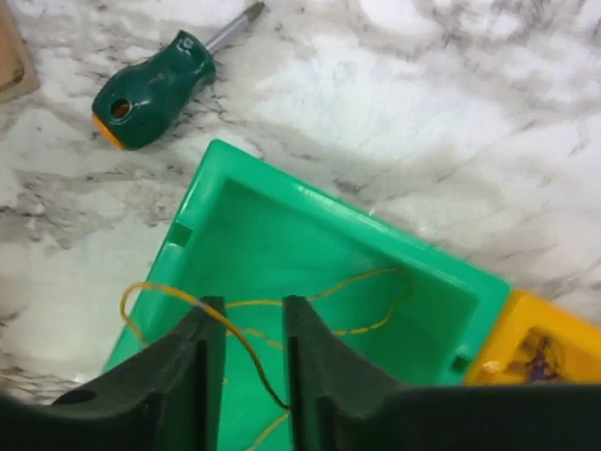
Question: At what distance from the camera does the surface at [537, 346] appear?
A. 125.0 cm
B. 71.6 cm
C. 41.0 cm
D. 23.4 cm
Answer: D.

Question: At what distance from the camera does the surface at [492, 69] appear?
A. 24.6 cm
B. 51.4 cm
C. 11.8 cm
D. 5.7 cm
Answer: A.

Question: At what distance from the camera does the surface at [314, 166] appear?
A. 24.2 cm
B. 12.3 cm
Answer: A.

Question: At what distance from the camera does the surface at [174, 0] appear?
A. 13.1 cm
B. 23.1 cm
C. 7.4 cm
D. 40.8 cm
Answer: B.

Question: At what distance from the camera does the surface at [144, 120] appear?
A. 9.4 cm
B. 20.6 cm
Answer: B.

